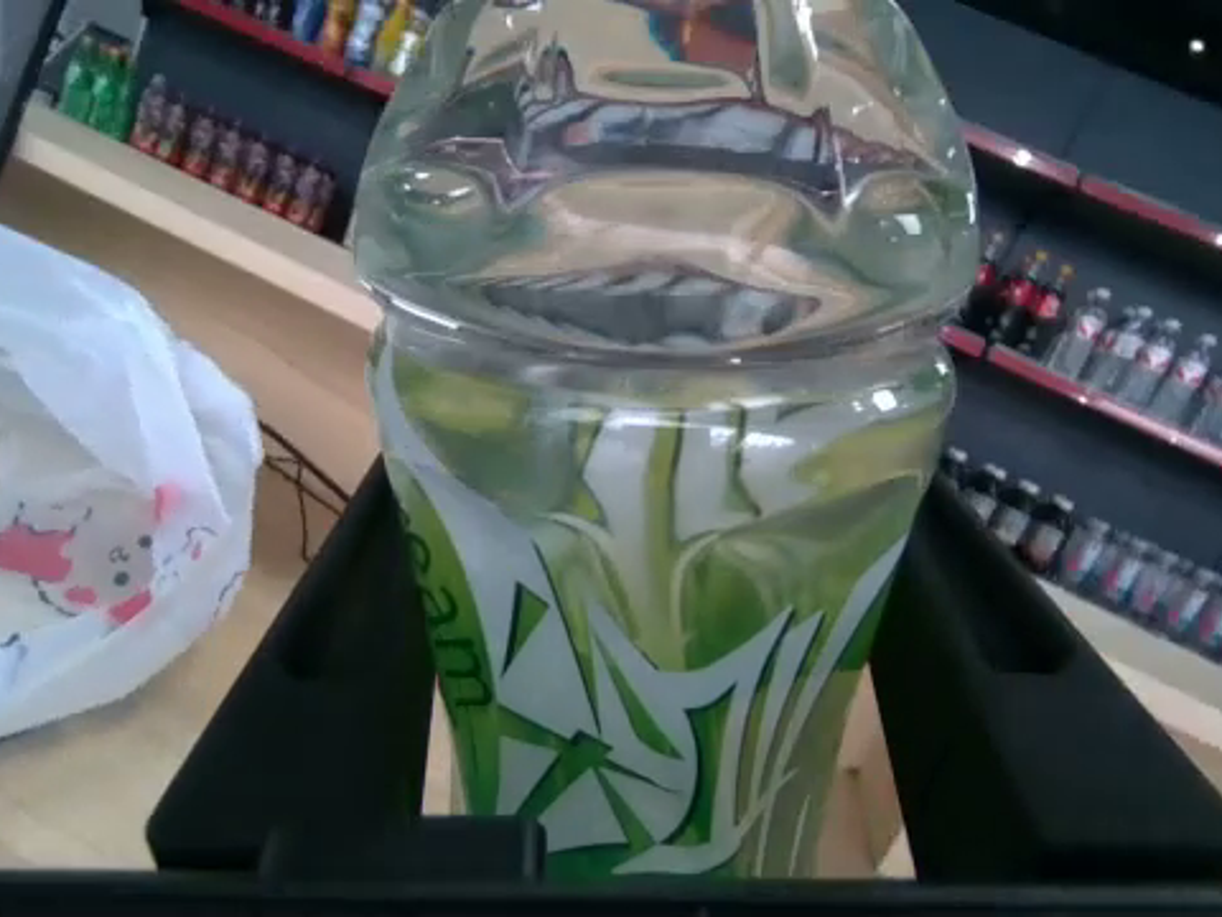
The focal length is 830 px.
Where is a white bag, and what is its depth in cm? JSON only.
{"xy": [19, 441], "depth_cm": 45.9}
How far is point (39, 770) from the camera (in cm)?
32.4
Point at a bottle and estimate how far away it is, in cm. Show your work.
Location: (1144, 370)
Opposite edges: (1126, 400), (1178, 318)
Apparent size = sqrt((1178 - 1126)^2 + (400 - 318)^2) = 97 px
Actual size: about 17.8 cm
Depth = focal length * actual size / apparent size = 830 * 17.8 / 97 = 152.3 cm
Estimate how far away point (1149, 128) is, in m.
1.849
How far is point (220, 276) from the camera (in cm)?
61.0
